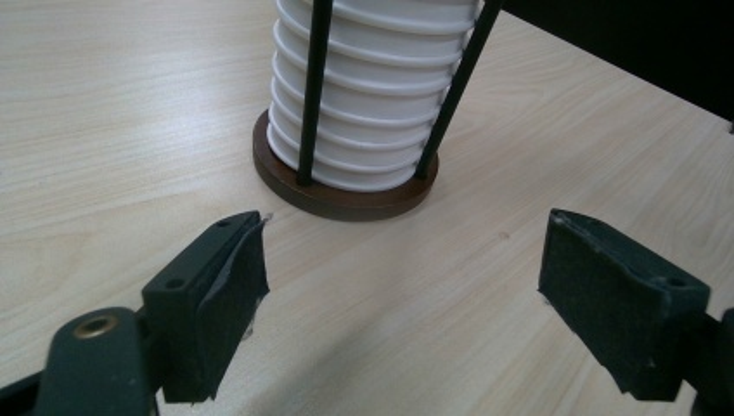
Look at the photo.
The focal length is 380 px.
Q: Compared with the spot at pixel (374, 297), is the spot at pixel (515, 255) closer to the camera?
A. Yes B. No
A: B
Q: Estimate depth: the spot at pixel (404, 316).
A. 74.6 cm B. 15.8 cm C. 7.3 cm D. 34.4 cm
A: B
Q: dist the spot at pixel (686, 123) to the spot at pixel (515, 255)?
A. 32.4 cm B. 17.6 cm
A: A
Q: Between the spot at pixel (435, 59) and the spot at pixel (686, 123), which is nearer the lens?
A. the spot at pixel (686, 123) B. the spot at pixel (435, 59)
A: B
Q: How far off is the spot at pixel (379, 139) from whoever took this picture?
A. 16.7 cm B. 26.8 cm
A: A
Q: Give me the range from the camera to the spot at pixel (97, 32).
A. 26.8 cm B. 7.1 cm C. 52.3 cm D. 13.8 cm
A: A
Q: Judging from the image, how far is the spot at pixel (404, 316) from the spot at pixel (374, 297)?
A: 1.5 cm
